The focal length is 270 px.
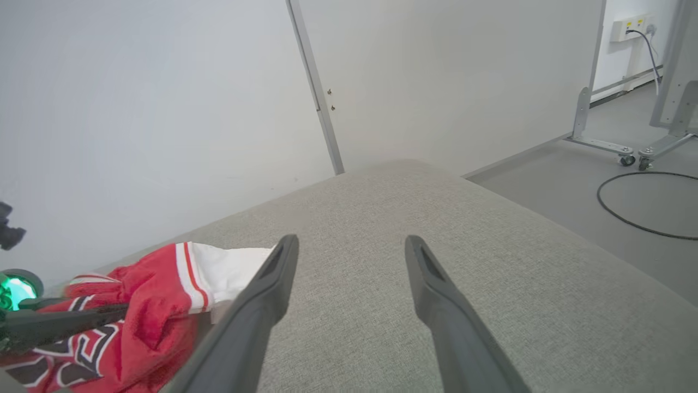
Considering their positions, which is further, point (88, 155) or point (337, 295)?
point (88, 155)

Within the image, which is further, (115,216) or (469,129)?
(469,129)

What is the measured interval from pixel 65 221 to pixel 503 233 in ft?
2.497

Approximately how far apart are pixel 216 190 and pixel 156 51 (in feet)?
0.922

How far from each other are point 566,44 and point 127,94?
1123 mm

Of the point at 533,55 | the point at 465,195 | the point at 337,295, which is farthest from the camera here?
the point at 533,55

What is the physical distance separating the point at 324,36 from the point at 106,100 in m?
0.421

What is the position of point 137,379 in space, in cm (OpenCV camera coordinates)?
(-16.2, 14.1, 19.8)

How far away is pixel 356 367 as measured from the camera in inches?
7.79

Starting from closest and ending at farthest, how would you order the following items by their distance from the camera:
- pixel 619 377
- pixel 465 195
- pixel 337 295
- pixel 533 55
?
1. pixel 619 377
2. pixel 337 295
3. pixel 465 195
4. pixel 533 55

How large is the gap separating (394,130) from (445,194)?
381 mm

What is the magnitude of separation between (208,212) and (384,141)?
46.6cm

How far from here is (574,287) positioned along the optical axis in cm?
21.5

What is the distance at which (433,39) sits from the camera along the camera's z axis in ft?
2.093

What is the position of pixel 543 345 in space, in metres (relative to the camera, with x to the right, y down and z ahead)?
(0.137, 0.105, 0.183)

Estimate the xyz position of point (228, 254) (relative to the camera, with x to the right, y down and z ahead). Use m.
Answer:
(-0.139, 0.068, 0.311)

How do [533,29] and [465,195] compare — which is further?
[533,29]

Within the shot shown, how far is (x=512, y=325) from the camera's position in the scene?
7.84 inches

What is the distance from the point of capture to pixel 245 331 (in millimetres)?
70

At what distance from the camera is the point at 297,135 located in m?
0.606

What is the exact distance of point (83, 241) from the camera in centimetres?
53.9

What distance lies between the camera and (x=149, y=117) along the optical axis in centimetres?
49.0

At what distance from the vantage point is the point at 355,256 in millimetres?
292
